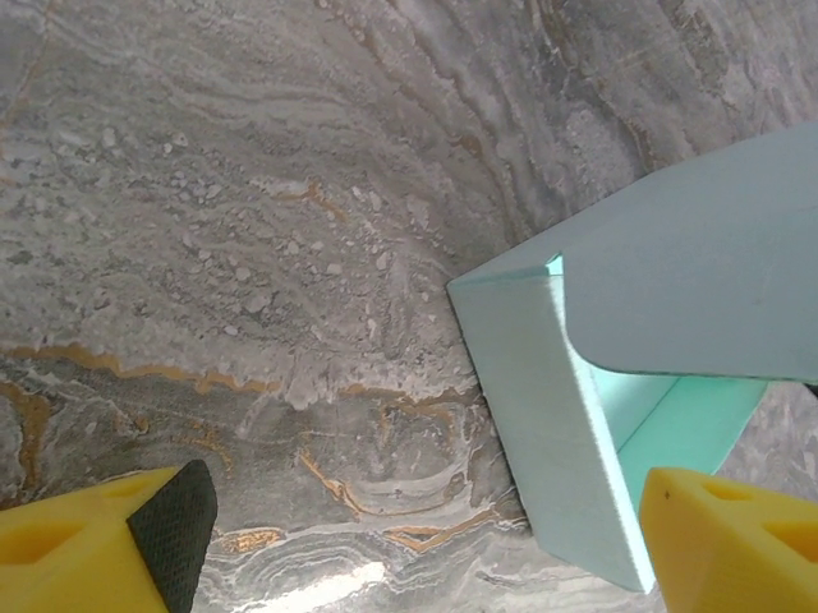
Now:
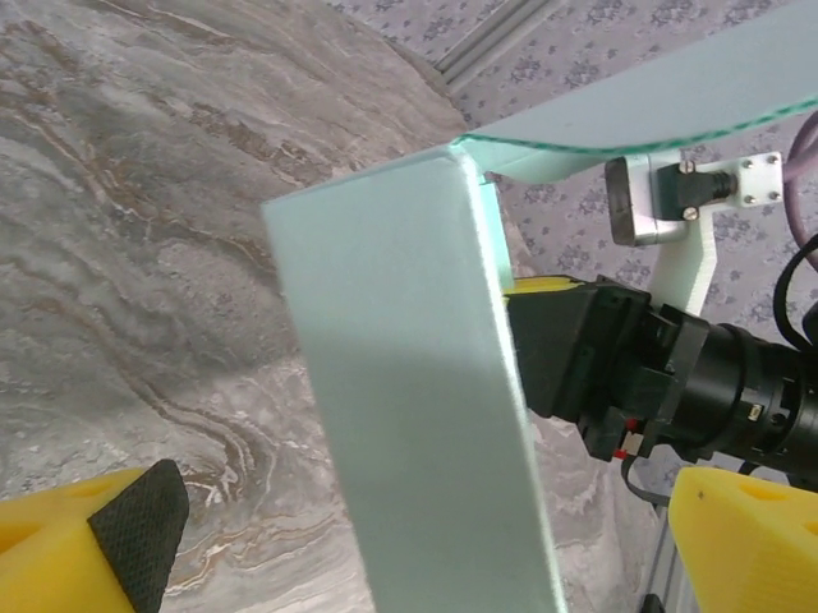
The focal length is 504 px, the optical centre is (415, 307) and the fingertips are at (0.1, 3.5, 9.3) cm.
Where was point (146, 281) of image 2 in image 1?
[553, 148]
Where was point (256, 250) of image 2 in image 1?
[646, 146]
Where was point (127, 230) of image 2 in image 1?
[549, 75]
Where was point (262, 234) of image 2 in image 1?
[655, 127]
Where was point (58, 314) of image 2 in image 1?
[477, 160]
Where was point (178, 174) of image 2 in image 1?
[603, 17]
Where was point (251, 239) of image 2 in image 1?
[645, 129]
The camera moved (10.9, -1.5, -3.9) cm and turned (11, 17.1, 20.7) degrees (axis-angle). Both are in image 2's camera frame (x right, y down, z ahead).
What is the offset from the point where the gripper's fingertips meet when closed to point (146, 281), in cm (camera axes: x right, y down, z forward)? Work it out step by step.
In image 1: (553, 148)
Lens distortion: small
With the camera's turn undone = (553, 148) rotated by (-11, -17.1, -20.7) degrees = (356, 241)
Shift in x = 356 - 146 = 210 px
Pixels from centre = 356 - 415 = -59 px
Depth = (focal length · move right - pixels from centre · move ahead) / shift = (504 · 10.9 - (-59) · (-3.9)) / 210 = (5493.6 - 230.1) / 210 = 5263.5 / 210 = 25.1 cm
Right of the camera ≈ -13.6 cm
Down from the camera ≈ -1.3 cm
Offset = (right, down, depth) - fingertips = (-13.6, -1.3, 25.1) - (0.1, 3.5, 9.3) = (-13.7, -4.8, 15.8) cm
If I closed now, would that point be between the fingertips? no
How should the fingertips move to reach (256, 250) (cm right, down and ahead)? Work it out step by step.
In image 1: (646, 146)
Lens distortion: small
With the camera's turn undone = (646, 146) rotated by (-11, -17.1, -20.7) degrees = (432, 216)
Shift in x = 432 - 256 = 176 px
Pixels from centre = 432 - 415 = 17 px
Depth = (focal length · move right - pixels from centre · move ahead) / shift = (504 · 10.9 - 17 · (-3.9)) / 176 = (5493.6 - (-66.3)) / 176 = 5559.9 / 176 = 31.6 cm
Right of the camera = (x - centre x) · depth / focal length = (256 - 415) · 31.6 / 504 = -10.0 cm
Down from the camera = (y - centre y) · depth / focal length = (250 - 307) · 31.6 / 504 = -3.6 cm
Offset = (right, down, depth) - fingertips = (-10.0, -3.6, 31.6) - (0.1, 3.5, 9.3) = (-10.1, -7.1, 22.3) cm
If I closed now, would that point be between the fingertips? no
